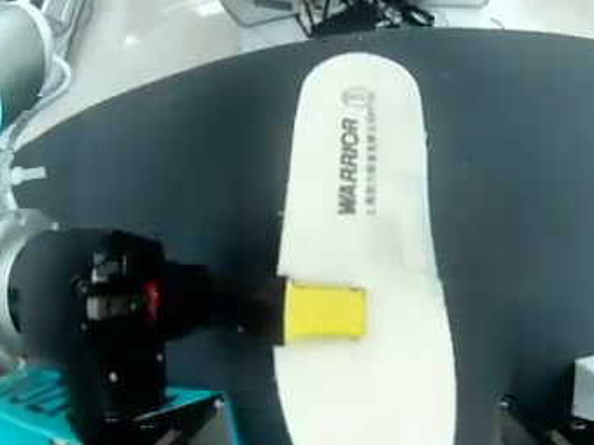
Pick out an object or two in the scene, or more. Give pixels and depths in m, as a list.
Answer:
- insole [360, 247]: 0.169 m

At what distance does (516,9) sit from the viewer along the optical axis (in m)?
0.992

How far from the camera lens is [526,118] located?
1.023 ft

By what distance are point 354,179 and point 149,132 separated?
0.331 metres

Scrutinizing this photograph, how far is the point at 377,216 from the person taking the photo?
171 millimetres

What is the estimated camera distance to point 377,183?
175 millimetres

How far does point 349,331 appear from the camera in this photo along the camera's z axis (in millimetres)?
156

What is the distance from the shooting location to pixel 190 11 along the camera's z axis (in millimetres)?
1300

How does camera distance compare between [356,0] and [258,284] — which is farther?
[356,0]

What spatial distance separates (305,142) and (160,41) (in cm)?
146.1

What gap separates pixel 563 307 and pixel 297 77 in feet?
1.190

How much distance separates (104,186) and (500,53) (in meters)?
0.485

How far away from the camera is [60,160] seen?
46.3 centimetres

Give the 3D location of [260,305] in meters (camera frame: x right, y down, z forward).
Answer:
(-0.016, 0.034, 0.150)

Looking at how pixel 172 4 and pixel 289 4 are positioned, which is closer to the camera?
pixel 289 4

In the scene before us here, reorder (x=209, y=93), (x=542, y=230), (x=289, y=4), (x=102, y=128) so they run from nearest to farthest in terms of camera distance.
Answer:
(x=542, y=230), (x=209, y=93), (x=102, y=128), (x=289, y=4)

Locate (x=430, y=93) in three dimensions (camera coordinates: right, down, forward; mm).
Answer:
(127, -132, 338)

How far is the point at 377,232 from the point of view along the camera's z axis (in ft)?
0.555
